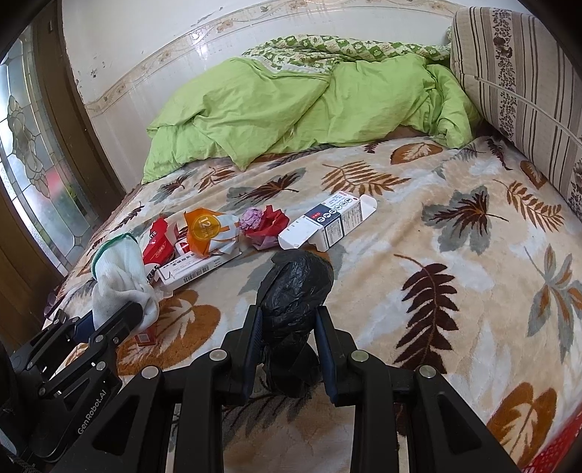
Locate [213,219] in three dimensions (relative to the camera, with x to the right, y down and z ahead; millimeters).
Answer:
(-90, -21, 256)

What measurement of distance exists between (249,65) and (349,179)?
1.657 ft

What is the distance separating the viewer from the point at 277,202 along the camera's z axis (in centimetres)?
38.3

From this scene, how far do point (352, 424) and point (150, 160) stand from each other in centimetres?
90.1

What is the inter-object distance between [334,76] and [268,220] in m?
0.52

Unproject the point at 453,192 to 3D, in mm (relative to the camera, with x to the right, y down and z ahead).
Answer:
(260, -75, 295)

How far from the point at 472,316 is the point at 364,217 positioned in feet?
0.63

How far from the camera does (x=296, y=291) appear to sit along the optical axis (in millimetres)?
112

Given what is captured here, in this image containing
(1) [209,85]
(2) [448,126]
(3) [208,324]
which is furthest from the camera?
(1) [209,85]

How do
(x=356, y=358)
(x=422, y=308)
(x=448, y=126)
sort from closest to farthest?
(x=356, y=358)
(x=422, y=308)
(x=448, y=126)

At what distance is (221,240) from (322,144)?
423 millimetres

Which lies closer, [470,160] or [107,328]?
[107,328]

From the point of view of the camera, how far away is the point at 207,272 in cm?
27.6

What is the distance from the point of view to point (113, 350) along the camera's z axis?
0.331 ft

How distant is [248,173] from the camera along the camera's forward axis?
505 millimetres

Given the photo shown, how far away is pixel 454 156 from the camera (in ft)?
1.18

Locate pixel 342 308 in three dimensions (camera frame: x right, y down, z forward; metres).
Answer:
(0.048, 0.066, 0.200)

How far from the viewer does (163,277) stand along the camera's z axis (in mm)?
250

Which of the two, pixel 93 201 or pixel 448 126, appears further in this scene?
pixel 93 201

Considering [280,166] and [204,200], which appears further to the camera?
[280,166]

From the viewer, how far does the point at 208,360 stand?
0.230 feet

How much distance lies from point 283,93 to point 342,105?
0.517 feet

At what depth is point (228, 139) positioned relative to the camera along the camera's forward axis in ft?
1.75
